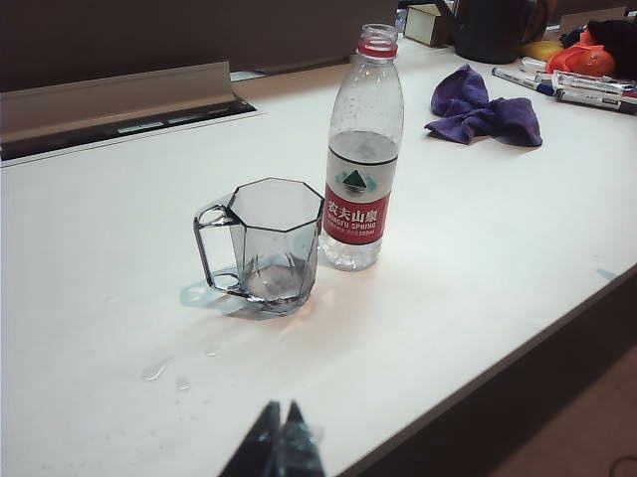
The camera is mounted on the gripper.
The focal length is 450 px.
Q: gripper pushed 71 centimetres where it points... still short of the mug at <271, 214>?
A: no
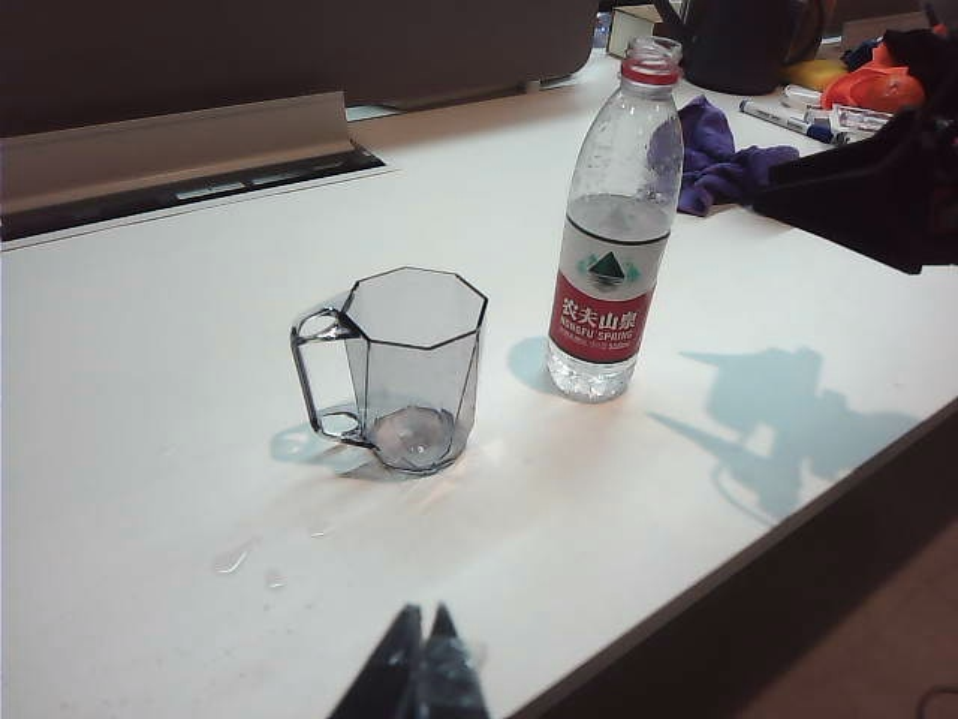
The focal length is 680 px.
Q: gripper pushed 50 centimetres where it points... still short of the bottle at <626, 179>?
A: no
